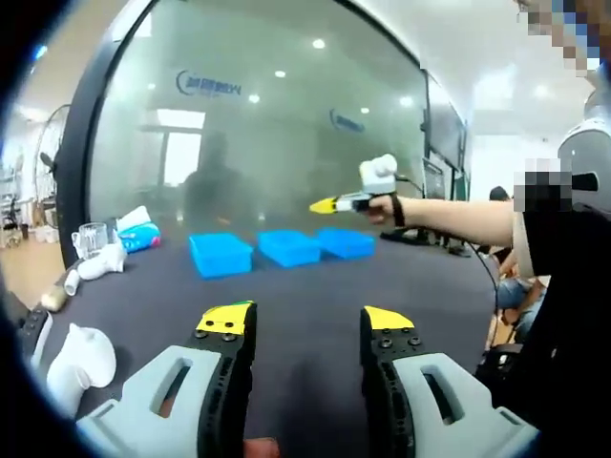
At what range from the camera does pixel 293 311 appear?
0.931ft

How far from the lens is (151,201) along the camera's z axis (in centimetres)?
47.8

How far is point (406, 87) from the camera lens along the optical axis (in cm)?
110.5

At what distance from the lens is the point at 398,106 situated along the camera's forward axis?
3.532 feet

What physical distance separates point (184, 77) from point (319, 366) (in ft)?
2.662

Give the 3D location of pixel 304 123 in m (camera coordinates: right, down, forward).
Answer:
(-0.028, -0.397, 0.739)

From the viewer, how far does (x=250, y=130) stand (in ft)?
2.056

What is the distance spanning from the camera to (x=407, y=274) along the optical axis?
0.459m

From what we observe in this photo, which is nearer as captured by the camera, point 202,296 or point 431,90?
point 202,296

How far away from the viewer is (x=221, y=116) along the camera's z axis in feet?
1.831

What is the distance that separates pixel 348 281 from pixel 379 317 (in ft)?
1.106

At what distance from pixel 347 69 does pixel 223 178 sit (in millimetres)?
824

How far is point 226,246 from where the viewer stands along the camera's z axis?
1.547ft

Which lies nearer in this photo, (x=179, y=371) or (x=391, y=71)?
(x=179, y=371)

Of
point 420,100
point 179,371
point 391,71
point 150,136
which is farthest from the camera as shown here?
point 420,100

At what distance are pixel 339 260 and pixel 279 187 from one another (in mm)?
354

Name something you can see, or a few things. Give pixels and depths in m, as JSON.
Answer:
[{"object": "dark table", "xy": [315, 296], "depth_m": 0.338}]

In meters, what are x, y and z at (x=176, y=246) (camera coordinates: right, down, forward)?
(-0.401, 0.069, 0.502)
